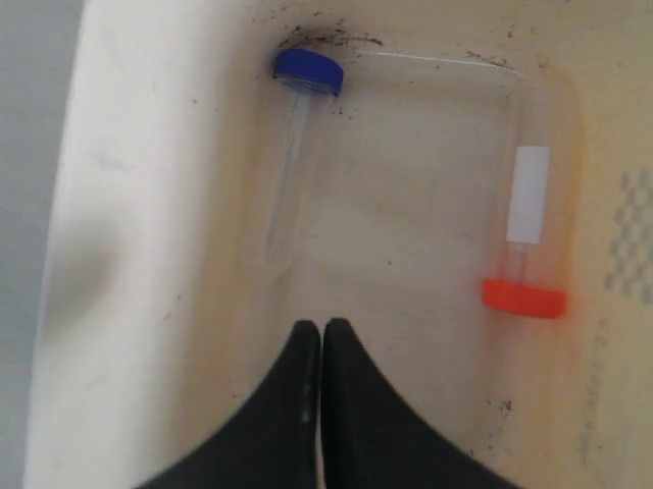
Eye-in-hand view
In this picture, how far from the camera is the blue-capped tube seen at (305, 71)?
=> Around 23.3 cm.
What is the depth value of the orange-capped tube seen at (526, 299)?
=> Around 22.5 cm.
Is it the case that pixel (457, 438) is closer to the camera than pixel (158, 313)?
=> No.
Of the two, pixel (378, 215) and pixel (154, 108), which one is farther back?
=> Pixel (378, 215).
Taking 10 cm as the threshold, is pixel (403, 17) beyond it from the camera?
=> Yes.
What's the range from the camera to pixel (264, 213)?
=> Around 26.1 cm.
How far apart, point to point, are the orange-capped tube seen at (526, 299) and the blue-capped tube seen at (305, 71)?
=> Around 14.4 cm.
